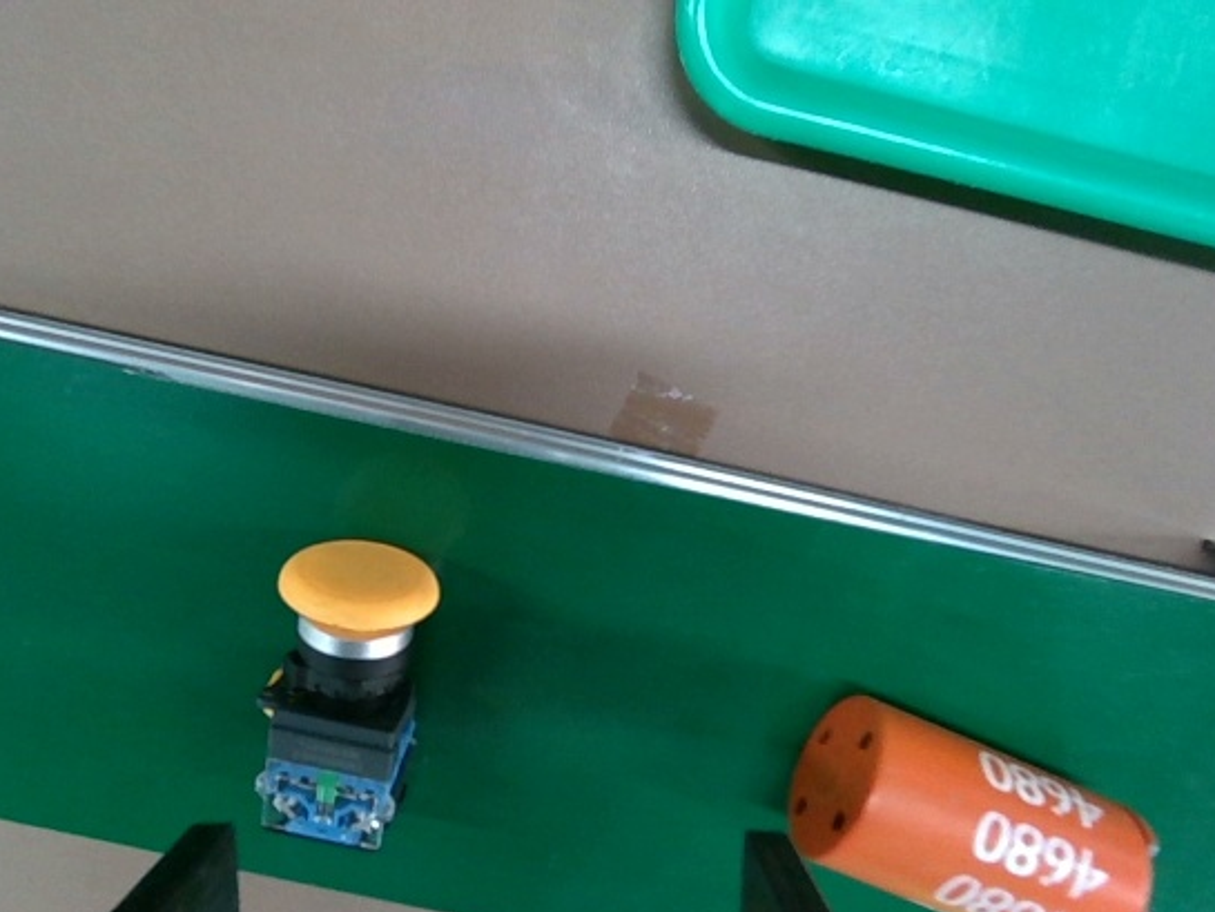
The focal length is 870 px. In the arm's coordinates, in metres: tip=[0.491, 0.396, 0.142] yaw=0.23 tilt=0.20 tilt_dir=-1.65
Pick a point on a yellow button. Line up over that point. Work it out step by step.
Yellow button: at (357, 589)
Going straight down, the gripper lands at: (527, 675)
Gap right in the picture ≈ -0.040 m
Gap up in the picture ≈ 0.032 m
Picture right, in the arm's axes = (cos(yaw), sin(yaw)) = (cos(0.23), sin(0.23)) = (0.974, 0.228)
Picture up, in the arm's axes = (-sin(yaw), cos(yaw)) = (-0.228, 0.974)
Move = gap right · picture right + gap up · picture up = -0.040 · (0.974, 0.228) + 0.032 · (-0.228, 0.974) = (-0.046, 0.022) m
New position = tip + move = (0.491, 0.396) + (-0.046, 0.022) = (0.445, 0.418) m
Length of the move = √((-0.046)² + 0.022²) = 0.051 m
Lined up already (within 0.02 m)? 0.051 ≥ 0.02, so no
